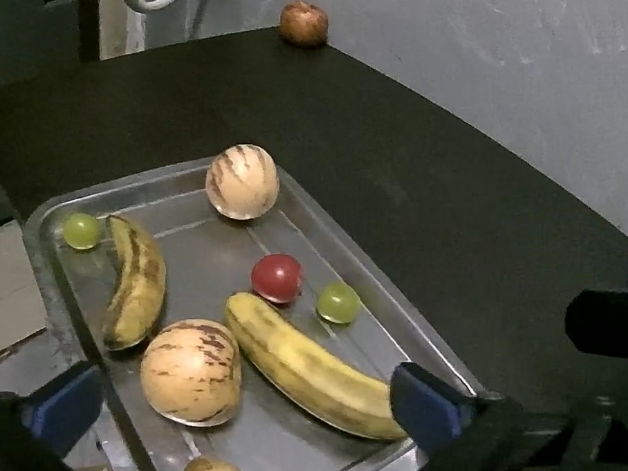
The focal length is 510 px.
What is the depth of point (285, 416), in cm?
27.0
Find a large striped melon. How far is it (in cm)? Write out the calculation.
Location: (189, 372)
Edges: (190, 319), (190, 425)
Apparent size = 425 - 319 = 106 px
Real size: about 5.2 cm
Depth = focal length * real size / apparent size = 510 * 5.2 / 106 = 25.0 cm
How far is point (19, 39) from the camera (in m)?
1.061
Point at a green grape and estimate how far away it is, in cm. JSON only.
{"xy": [79, 230], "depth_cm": 32.8}
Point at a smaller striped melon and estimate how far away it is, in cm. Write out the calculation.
Location: (242, 181)
Edges: (232, 145), (251, 219)
Apparent size = sqrt((251 - 232)^2 + (219 - 145)^2) = 76 px
Real size: about 5.3 cm
Depth = focal length * real size / apparent size = 510 * 5.3 / 76 = 35.6 cm
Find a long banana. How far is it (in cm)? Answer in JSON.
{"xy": [310, 371], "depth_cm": 25.6}
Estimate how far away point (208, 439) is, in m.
0.254
